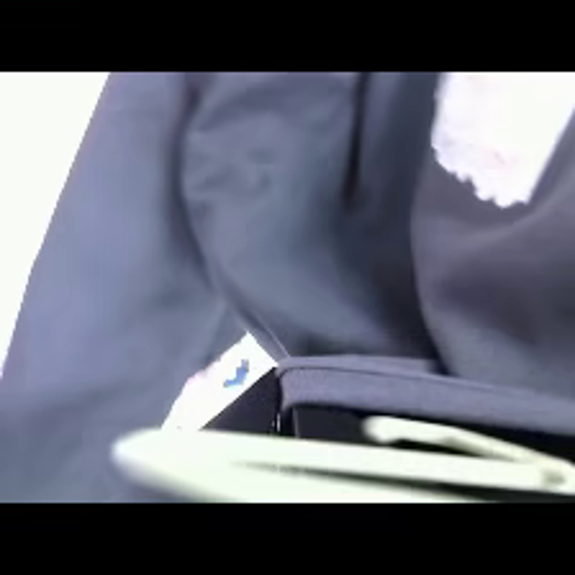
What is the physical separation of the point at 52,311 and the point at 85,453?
72mm

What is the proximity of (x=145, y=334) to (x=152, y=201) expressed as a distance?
0.063 meters

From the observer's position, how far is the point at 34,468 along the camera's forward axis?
0.281 metres

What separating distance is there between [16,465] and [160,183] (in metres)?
0.142

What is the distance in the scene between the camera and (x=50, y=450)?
0.282 metres

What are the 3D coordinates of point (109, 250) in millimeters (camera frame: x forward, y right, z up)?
(266, -68, 20)

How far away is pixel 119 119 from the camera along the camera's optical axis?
0.252 m

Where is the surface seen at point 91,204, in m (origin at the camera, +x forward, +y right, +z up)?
(0.258, -0.074, 0.039)

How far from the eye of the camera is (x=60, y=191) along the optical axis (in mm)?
255

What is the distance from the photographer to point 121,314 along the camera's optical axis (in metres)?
0.277

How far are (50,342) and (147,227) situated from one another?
0.065 m

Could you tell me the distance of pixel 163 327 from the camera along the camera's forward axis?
290 millimetres

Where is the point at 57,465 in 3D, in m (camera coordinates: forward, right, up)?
(0.285, -0.097, -0.078)

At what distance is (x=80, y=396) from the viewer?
279 mm

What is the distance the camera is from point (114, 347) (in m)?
0.280

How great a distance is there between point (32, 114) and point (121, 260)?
69 millimetres

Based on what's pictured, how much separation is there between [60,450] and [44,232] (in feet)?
0.334

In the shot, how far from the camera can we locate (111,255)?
0.875ft
